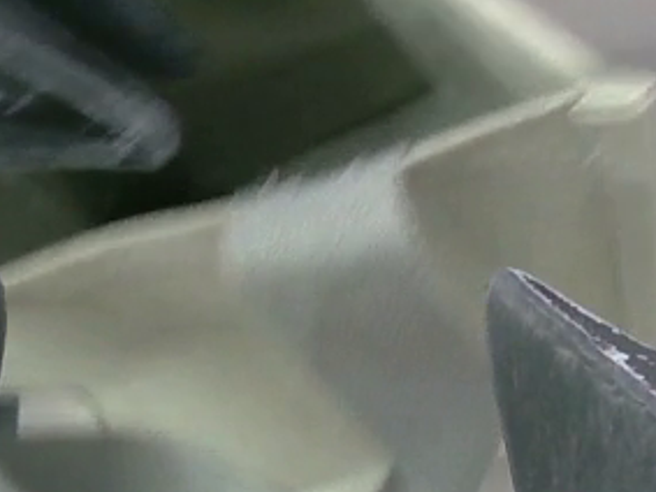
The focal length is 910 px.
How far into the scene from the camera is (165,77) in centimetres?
25.9

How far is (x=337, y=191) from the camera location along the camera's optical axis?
0.19 meters

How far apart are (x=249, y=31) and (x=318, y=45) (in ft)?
0.15

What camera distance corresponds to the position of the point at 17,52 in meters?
0.21

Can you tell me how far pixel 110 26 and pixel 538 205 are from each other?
0.12 m

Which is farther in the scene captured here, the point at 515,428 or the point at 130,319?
the point at 130,319

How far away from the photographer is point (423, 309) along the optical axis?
20.0 cm

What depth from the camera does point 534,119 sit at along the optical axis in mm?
193

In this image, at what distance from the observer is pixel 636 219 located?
0.23 meters

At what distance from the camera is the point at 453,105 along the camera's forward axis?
0.53 meters

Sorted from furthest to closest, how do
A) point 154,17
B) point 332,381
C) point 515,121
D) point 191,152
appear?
1. point 191,152
2. point 154,17
3. point 332,381
4. point 515,121

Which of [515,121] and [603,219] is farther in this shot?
[603,219]

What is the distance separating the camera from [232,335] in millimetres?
230

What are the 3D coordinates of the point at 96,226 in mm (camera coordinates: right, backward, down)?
(-121, -467, -10)

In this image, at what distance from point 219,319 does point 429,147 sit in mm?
71

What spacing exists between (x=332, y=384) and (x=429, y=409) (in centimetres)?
3.1

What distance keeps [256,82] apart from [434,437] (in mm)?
263

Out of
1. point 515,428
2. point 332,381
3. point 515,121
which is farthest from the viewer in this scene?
point 332,381

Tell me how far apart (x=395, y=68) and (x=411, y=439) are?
0.30 m

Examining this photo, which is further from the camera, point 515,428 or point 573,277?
point 573,277

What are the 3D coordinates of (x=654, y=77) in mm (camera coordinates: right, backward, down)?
(179, -505, -93)

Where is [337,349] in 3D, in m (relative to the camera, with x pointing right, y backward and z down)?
(0.002, -0.205, 0.023)

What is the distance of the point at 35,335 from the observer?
22.6cm
